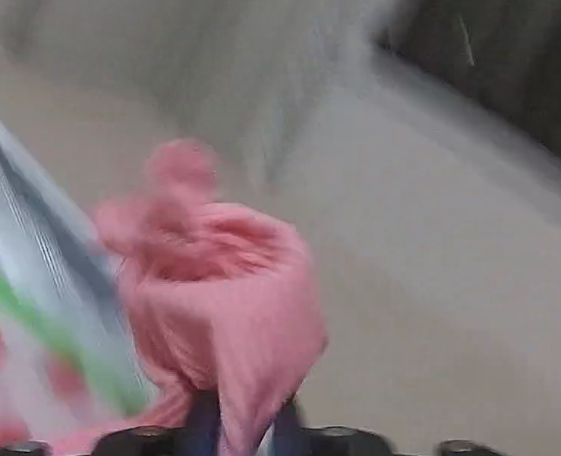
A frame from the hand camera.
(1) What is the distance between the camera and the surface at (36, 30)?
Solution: Maybe 125.5 centimetres.
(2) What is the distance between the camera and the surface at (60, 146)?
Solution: Maybe 94.1 centimetres.
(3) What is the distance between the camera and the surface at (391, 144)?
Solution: Maybe 120.7 centimetres.
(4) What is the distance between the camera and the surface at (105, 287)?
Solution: Maybe 46.9 centimetres.
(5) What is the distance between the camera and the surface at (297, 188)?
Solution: Maybe 134.1 centimetres.
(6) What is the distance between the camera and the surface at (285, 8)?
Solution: Maybe 124.0 centimetres.
